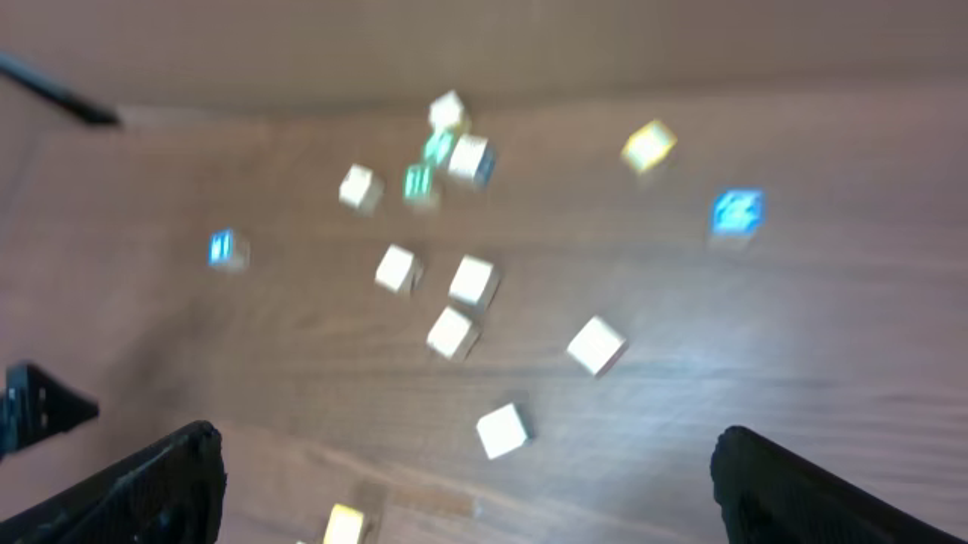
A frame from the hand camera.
Please say distance from gripper finger tip until the yellow cube @ [651, 144].
approximately 38.2 cm
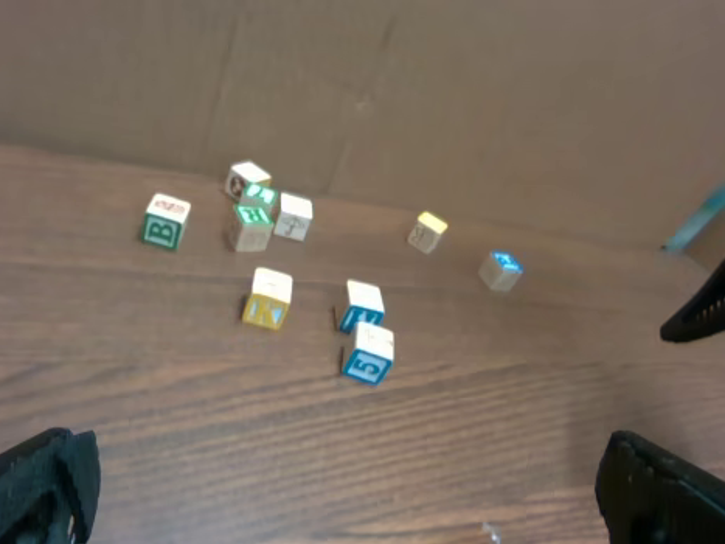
Please say distance from gripper finger tip until the yellow cube @ [267, 305].
approximately 28.1 cm
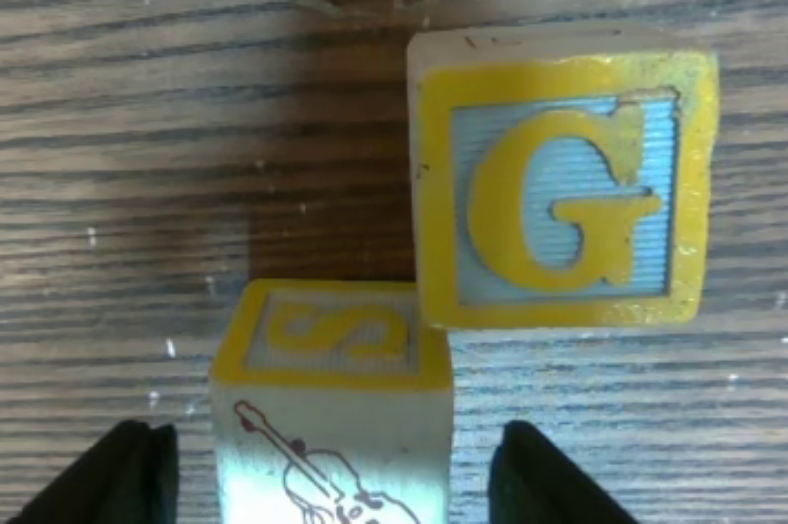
Please say distance from gripper finger tip until the violin block @ [333, 370].
approximately 1.6 cm
